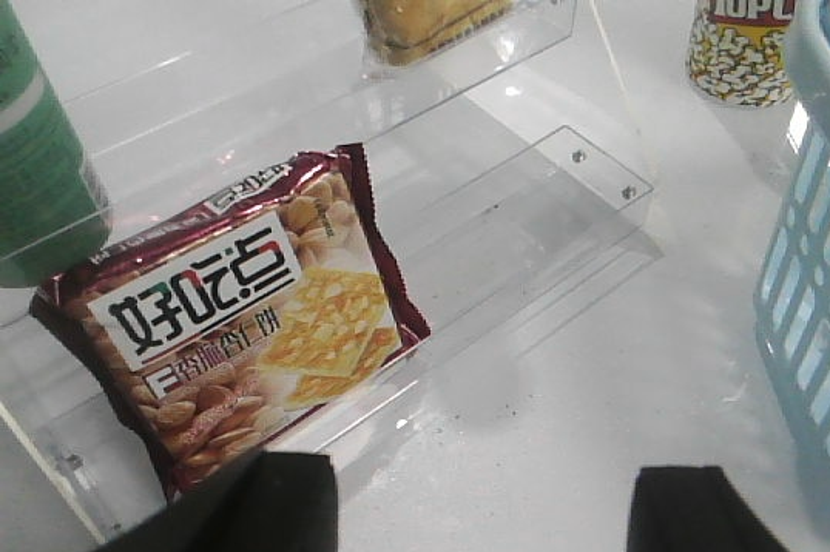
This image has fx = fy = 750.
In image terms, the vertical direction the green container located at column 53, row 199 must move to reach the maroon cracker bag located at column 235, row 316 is down.
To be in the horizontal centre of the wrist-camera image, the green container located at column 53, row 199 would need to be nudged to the right.
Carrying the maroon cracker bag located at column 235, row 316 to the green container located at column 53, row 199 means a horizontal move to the left in the frame.
